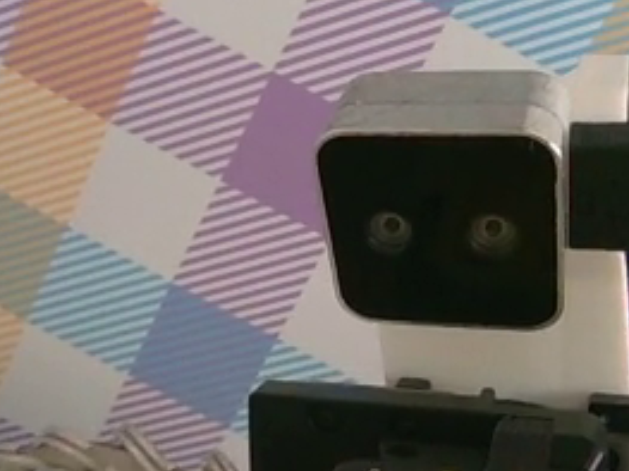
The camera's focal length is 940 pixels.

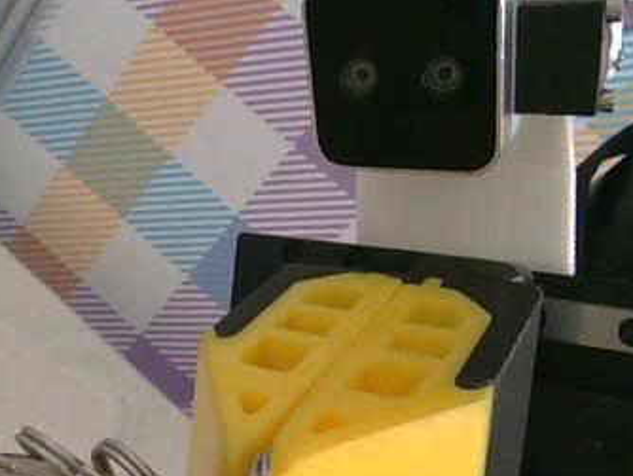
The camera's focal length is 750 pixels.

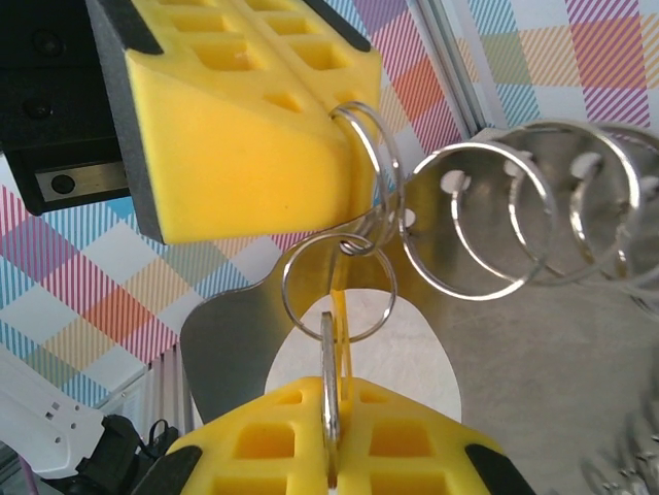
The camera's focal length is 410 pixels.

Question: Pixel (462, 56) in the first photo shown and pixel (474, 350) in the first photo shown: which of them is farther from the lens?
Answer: pixel (462, 56) in the first photo shown

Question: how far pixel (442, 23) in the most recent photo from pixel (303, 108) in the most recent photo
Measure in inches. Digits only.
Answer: 30.4

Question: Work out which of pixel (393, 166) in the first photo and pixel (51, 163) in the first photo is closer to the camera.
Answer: pixel (393, 166) in the first photo

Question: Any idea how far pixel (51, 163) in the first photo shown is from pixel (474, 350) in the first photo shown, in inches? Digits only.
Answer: 21.5

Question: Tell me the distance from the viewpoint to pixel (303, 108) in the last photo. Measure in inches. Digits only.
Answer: 2.5

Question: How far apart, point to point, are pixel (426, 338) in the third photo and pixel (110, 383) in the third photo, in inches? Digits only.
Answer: 24.9

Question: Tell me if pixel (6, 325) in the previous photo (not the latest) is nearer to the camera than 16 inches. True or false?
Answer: False.

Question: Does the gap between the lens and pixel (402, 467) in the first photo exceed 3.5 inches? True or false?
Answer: True.

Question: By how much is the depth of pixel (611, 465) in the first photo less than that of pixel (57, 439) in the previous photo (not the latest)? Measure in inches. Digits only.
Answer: 15.5

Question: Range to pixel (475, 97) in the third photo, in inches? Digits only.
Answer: 30.6

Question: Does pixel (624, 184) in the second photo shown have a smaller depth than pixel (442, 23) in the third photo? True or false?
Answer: True.

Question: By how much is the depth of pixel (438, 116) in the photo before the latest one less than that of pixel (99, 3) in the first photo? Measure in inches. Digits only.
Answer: 19.2

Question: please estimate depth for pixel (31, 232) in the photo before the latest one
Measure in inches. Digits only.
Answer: 30.9

